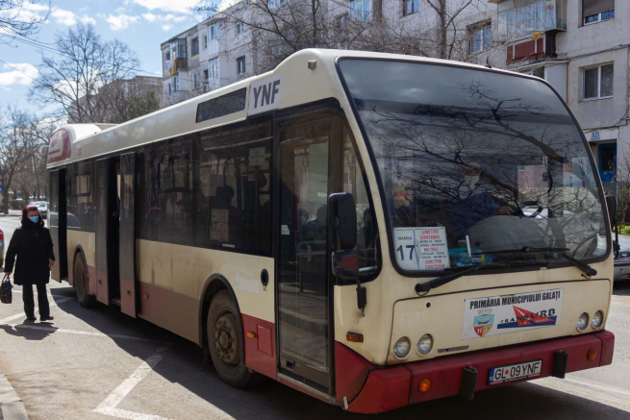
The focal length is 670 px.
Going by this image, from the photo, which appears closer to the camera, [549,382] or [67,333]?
[549,382]

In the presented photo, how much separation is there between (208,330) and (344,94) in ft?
10.6

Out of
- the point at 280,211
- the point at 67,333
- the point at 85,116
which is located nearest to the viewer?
the point at 280,211

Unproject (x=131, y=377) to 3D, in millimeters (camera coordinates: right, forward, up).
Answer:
(-1895, 6981, -1733)

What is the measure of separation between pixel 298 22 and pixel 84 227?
1643 centimetres

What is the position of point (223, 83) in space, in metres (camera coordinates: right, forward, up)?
(-7.82, 58.72, 10.91)

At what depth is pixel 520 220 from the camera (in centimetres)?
492

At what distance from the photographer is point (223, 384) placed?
21.6ft

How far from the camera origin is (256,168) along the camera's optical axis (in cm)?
588

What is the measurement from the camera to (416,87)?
4.89 metres

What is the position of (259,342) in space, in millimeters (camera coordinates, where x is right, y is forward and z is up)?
(-475, 5715, -1136)

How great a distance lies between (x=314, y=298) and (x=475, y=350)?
4.03 feet

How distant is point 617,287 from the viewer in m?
13.1

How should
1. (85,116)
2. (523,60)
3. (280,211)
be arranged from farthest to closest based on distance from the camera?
(85,116)
(523,60)
(280,211)

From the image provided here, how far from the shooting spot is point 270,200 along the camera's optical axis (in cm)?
559

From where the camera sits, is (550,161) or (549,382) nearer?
(550,161)

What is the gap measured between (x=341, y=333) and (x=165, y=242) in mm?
3825

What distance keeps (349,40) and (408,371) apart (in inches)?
828

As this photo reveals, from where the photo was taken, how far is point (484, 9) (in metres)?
33.5

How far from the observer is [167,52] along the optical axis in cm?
7527

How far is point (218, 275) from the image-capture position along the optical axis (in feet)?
21.2

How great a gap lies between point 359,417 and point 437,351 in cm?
135

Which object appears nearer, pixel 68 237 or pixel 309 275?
pixel 309 275
